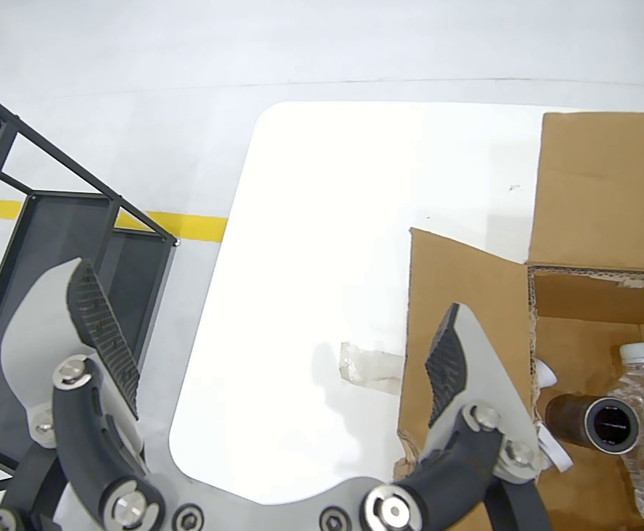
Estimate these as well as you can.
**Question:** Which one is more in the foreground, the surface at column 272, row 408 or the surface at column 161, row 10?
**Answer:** surface at column 272, row 408

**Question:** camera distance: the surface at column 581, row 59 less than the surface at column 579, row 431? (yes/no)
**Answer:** No

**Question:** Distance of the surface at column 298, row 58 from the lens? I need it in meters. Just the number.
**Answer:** 1.41

